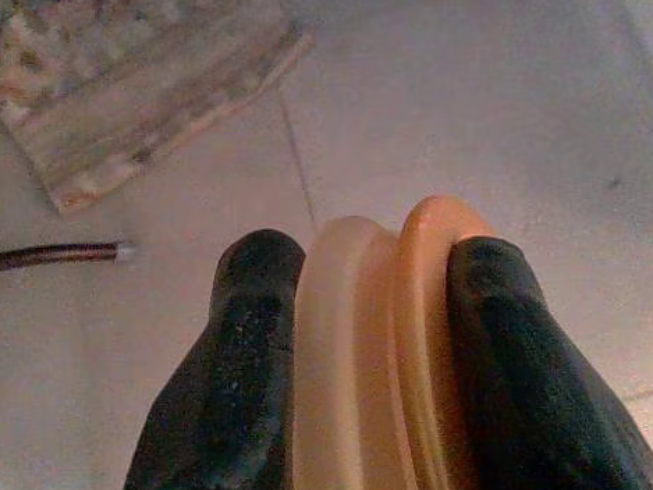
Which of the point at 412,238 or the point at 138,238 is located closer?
the point at 412,238

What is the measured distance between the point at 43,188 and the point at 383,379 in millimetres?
805

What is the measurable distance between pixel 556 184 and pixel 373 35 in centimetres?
32.4

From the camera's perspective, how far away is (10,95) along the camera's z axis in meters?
0.777

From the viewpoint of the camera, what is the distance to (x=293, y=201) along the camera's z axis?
0.736 metres

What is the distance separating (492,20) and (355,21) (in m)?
0.191

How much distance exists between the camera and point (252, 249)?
92 millimetres

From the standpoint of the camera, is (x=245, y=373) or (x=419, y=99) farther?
(x=419, y=99)

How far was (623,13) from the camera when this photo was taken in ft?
2.462

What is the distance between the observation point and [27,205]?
0.765 m

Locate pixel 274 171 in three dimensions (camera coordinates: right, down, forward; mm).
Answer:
(-68, -97, 746)

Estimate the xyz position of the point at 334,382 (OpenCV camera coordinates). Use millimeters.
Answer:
(1, 18, 74)

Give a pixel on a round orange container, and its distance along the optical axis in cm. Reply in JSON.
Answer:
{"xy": [394, 369], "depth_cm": 7.6}

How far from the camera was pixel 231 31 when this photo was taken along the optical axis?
2.640ft

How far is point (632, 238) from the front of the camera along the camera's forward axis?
0.672 m

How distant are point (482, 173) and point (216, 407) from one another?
70.7 cm

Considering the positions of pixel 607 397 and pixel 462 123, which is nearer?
pixel 607 397

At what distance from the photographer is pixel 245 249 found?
9.3cm
